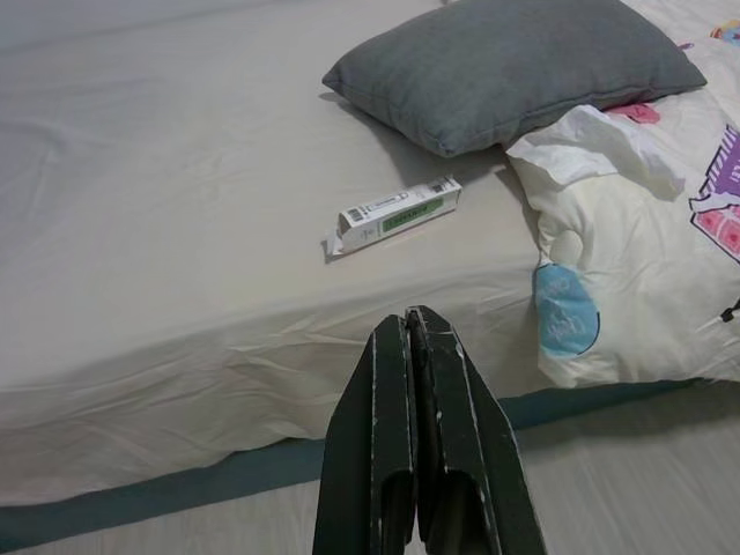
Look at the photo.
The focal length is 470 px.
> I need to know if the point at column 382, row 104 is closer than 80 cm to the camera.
Yes
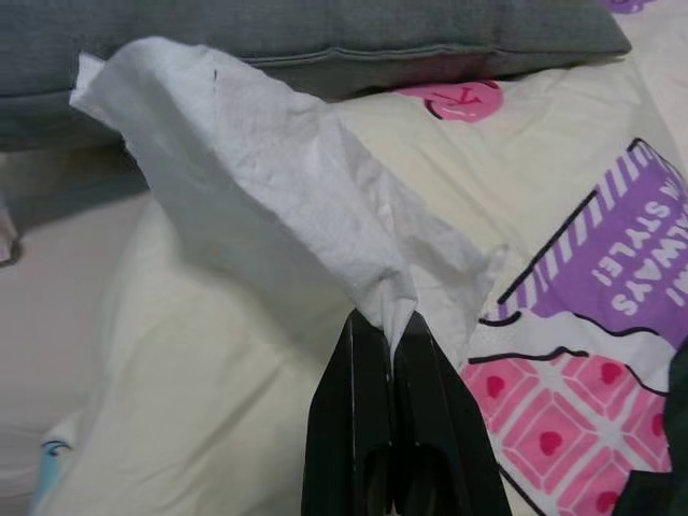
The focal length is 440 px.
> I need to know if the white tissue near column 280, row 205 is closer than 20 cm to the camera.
Yes
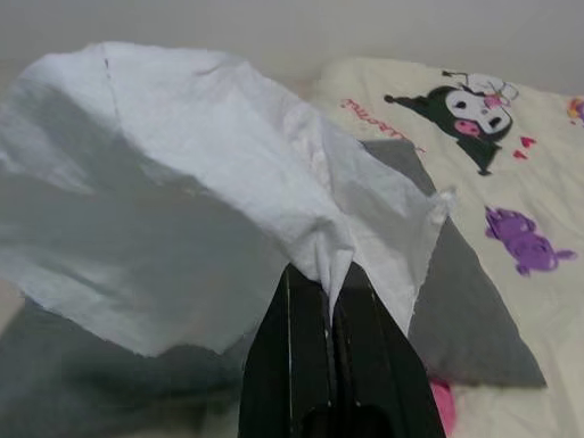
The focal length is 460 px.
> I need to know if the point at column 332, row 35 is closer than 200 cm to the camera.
Yes
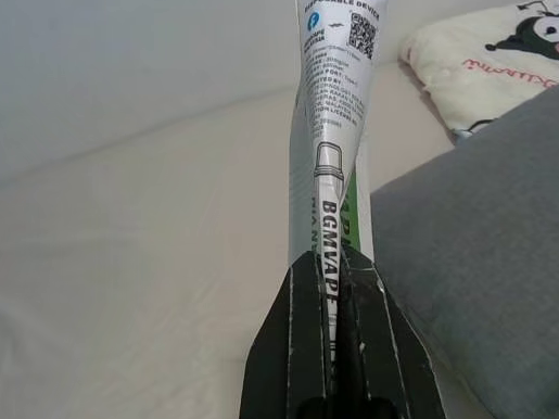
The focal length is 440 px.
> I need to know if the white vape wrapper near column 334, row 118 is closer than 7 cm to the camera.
No
